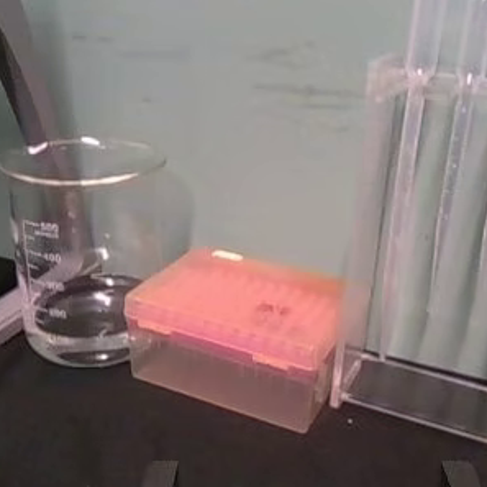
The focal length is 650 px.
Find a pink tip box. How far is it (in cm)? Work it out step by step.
Pixel: (235, 332)
Opposite edges: (124, 306), (329, 358)
Size in the image = sqrt((329 - 124)^2 + (358 - 306)^2) = 211 px
Real size: about 11.8 cm
Depth = focal length * real size / size in the image = 650 * 11.8 / 211 = 36.4 cm
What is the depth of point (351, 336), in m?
0.374
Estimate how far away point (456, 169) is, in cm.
35.5
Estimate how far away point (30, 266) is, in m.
0.362
